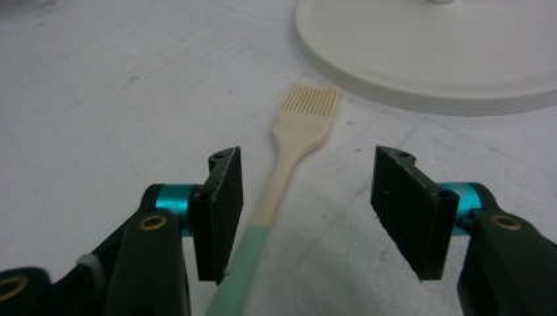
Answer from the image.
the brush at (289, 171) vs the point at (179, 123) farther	the point at (179, 123)
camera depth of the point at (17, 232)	145 mm
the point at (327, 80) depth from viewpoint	183 mm
